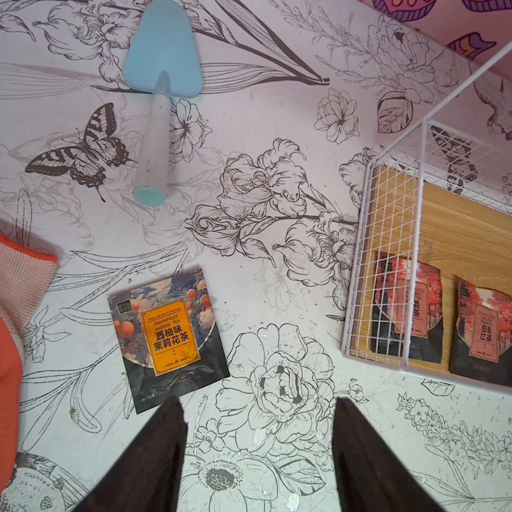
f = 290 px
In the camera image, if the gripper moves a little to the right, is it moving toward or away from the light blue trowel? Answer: away from
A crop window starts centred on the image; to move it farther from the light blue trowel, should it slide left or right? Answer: right
